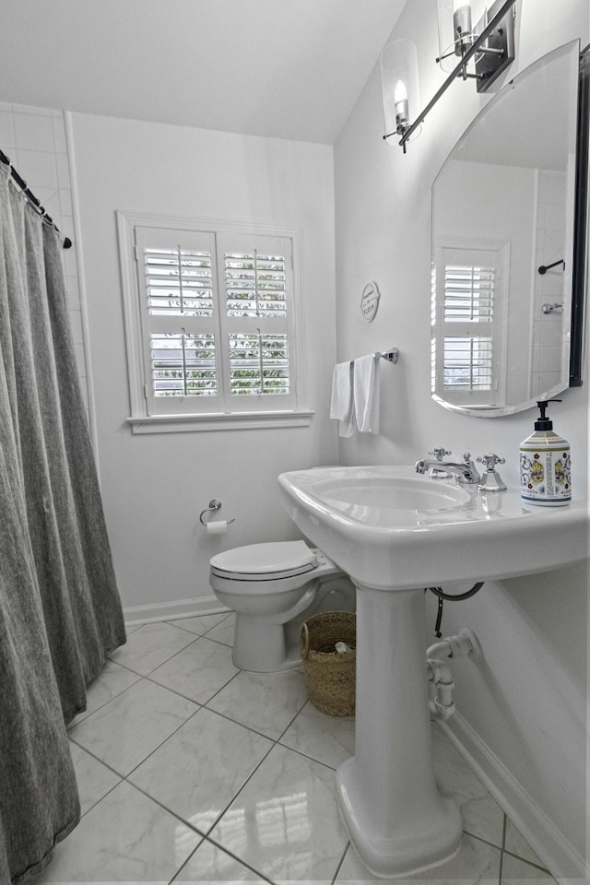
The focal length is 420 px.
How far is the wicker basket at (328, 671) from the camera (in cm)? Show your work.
Edges: (329, 611), (329, 716)
Actual size: about 34.4 cm
Apparent size = 716 - 611 = 105 px
Depth = focal length * actual size / apparent size = 420 * 34.4 / 105 = 137.6 cm
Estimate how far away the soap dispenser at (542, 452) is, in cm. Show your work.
Edges: (545, 400), (545, 506)
Actual size: about 20.5 cm
Apparent size = 506 - 400 = 106 px
Depth = focal length * actual size / apparent size = 420 * 20.5 / 106 = 81.2 cm
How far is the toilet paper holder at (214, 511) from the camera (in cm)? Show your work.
Edges: (199, 520), (234, 520)
Actual size: about 17.7 cm
Apparent size = 234 - 199 = 35 px
Depth = focal length * actual size / apparent size = 420 * 17.7 / 35 = 212.4 cm
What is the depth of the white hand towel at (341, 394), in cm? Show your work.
Edges: (341, 362), (341, 437)
Actual size: about 33.8 cm
Apparent size = 437 - 362 = 75 px
Depth = focal length * actual size / apparent size = 420 * 33.8 / 75 = 189.3 cm
